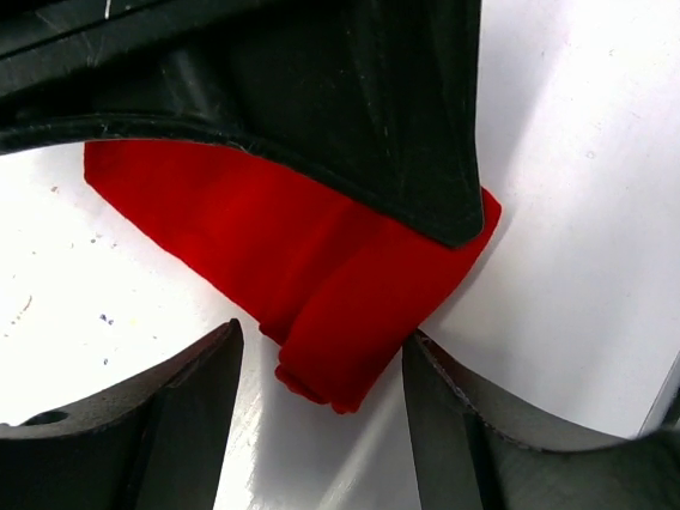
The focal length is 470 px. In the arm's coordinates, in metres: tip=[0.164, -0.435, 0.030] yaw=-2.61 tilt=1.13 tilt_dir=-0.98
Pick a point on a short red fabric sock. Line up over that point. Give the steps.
Short red fabric sock: at (337, 280)
Going straight down, the gripper lands at: (320, 336)
Error right in the image ≈ 0.006 m
Error up in the image ≈ 0.018 m
Image right, in the arm's axes = (cos(yaw), sin(yaw)) = (cos(-2.61), sin(-2.61)) = (-0.862, -0.507)
Image up, in the arm's axes = (-sin(yaw), cos(yaw)) = (0.507, -0.862)
Move = error right * image right + error up * image up = 0.006 * (-0.862, -0.507) + 0.018 * (0.507, -0.862) = (0.004, -0.019) m
Goal = tip + move = (0.164, -0.435) + (0.004, -0.019) = (0.168, -0.454) m
Length of the move = sqrt(0.004^2 + (-0.019)^2) = 0.019 m
Lined up to begin with (within 0.02 m)? 0.019 < 0.02, so yes
